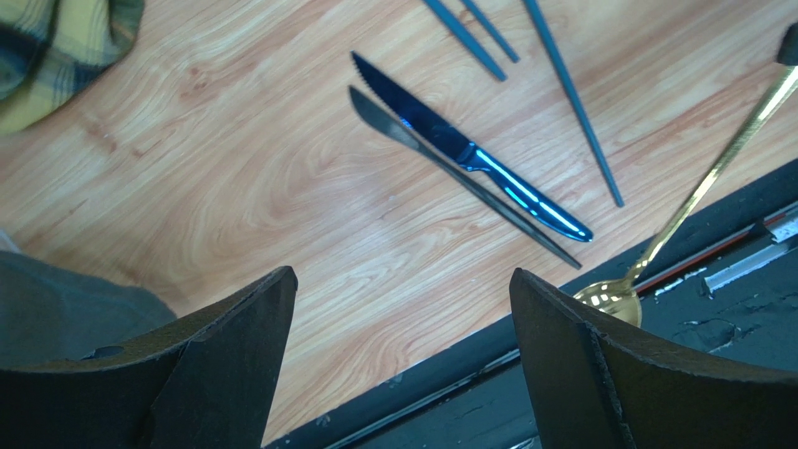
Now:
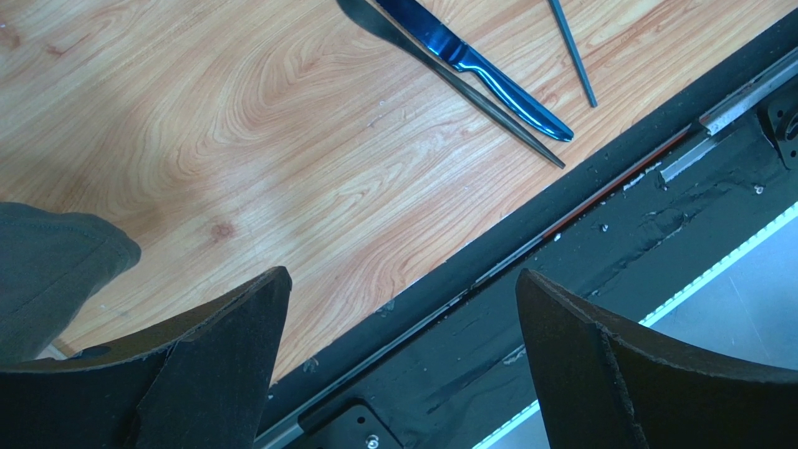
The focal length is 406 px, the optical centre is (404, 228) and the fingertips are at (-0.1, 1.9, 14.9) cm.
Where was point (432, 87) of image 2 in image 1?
[442, 184]
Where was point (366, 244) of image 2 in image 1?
[373, 323]
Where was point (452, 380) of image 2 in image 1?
out of view
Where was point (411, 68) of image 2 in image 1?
[421, 166]
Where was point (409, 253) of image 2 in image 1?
[413, 336]
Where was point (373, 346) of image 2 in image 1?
[381, 413]
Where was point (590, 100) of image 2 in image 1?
[616, 199]
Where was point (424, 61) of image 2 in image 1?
[433, 160]
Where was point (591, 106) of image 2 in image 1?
[618, 205]
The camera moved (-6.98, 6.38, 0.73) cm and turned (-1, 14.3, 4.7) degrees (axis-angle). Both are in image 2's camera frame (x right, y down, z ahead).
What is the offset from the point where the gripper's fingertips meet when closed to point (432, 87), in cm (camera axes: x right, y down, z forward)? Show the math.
Same point in image 1: (442, 184)
Lens distortion: small
Corrected for the turn = (442, 184) rotated by (1, -14.3, -4.7) degrees = (336, 178)
Parallax in x = 336 − 432 = -96 px
Pixels from centre = 336 − 404 = -68 px
Depth = (focal length × move right − pixels from centre × move ahead) / parallax = (406 × (-6.98) − (-68) × 0.73) / (-96) = (-2833.88 − (-49.64)) / (-96) = -2784.24 / (-96) = 29.0 cm
Right of the camera = (x − centre x) × depth / focal length = (432 − 404) × 29.0 / 406 = 2.0 cm
Down from the camera = (y − centre y) × depth / focal length = (87 − 228) × 29.0 / 406 = -10.1 cm
From the fingertips = (right, down, depth) − fingertips = (2.0, -10.1, 29.0) − (-0.1, 1.9, 14.9) = (2.1, -12.0, 14.1) cm
If I closed now, would that point be between the fingertips? no
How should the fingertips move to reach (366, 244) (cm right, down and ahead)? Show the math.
Same point in image 1: (373, 323)
Lens distortion: small
Corrected for the turn = (373, 323) rotated by (1, -14.3, -4.7) degrees = (276, 327)
Parallax in x = 276 − 366 = -90 px
Pixels from centre = 276 − 404 = -128 px
Depth = (focal length × move right − pixels from centre × move ahead) / parallax = (406 × (-6.98) − (-128) × 0.73) / (-90) = (-2833.88 − (-93.44)) / (-90) = -2740.44 / (-90) = 30.4 cm
Right of the camera = (x − centre x) × depth / focal length = (366 − 404) × 30.4 / 406 = -2.8 cm
Down from the camera = (y − centre y) × depth / focal length = (244 − 228) × 30.4 / 406 = 1.2 cm
From the fingertips = (right, down, depth) − fingertips = (-2.8, 1.2, 30.4) − (-0.1, 1.9, 14.9) = (-2.7, -0.7, 15.5) cm
If I closed now, would that point be between the fingertips? no
